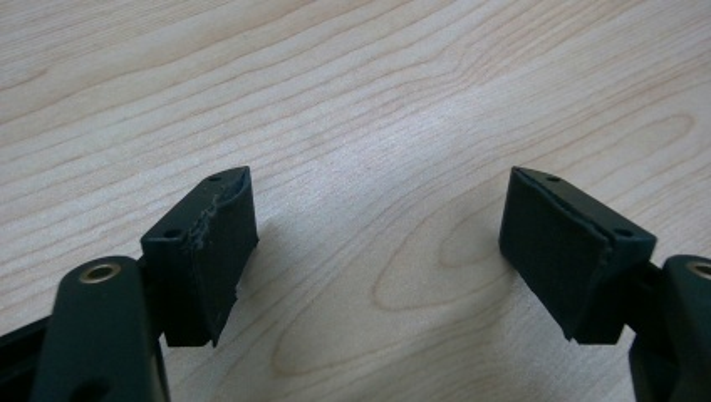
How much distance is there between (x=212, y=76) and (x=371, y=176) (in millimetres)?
70

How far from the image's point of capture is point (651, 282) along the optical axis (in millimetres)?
64

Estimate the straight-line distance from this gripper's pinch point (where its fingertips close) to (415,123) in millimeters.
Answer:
30

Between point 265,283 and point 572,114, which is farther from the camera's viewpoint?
point 572,114

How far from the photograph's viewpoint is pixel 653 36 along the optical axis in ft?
0.467

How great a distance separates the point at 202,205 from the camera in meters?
0.071

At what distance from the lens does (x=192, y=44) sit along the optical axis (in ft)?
0.449

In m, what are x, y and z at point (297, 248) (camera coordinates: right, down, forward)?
(-0.016, 0.013, 0.103)

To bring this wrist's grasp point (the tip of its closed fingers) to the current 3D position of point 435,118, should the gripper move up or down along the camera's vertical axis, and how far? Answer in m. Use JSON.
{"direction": "up", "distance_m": 0.024}

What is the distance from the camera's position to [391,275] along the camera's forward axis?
0.100 m

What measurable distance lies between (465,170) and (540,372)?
0.059 m

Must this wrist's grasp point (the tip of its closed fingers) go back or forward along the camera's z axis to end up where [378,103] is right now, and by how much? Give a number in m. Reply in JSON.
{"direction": "forward", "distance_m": 0.018}

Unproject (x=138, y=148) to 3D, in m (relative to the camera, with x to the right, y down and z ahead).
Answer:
(-0.070, -0.017, 0.117)

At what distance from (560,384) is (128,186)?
5.19 inches

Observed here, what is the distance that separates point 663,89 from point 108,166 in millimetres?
192

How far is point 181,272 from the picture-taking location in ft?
0.206

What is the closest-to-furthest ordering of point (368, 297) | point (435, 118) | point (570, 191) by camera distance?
point (570, 191)
point (368, 297)
point (435, 118)

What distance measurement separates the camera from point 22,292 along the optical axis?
0.097m

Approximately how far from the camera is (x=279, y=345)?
0.302ft

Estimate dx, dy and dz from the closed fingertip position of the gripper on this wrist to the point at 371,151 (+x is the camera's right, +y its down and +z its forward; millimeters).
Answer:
(0, -11, 10)

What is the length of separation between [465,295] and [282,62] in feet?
0.332

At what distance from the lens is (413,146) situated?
11.8cm

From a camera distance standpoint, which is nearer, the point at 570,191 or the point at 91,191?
the point at 570,191

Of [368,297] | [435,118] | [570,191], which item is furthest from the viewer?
[435,118]

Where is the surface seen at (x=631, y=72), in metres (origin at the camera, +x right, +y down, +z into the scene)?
(0.102, -0.048, 0.134)

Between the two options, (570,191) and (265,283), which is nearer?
(570,191)

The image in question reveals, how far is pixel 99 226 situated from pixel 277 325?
0.198 feet
